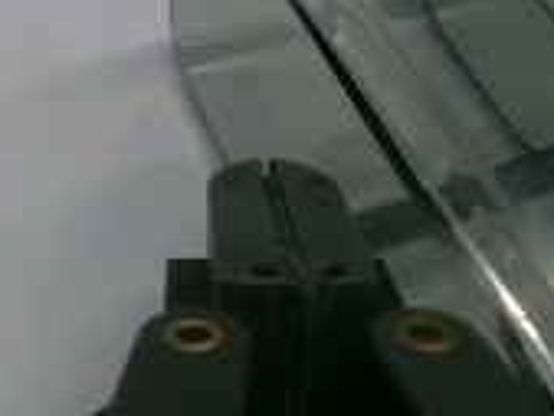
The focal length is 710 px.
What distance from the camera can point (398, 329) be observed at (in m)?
0.074

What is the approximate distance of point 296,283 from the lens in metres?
0.077

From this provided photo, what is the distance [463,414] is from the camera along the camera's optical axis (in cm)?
6.2

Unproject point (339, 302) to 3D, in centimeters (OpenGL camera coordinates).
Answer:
(0.6, -1.0, -7.7)

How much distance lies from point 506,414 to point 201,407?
2.6cm

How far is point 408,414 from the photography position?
6.3 centimetres

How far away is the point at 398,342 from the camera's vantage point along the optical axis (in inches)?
2.81

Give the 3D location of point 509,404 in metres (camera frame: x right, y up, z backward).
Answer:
(0.020, -0.017, -0.064)

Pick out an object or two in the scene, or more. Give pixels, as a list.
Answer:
- box (549, 83)

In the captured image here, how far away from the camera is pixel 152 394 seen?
0.062 metres

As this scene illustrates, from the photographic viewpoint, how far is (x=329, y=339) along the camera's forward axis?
7.7 centimetres

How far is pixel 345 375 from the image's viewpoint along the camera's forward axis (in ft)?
0.255
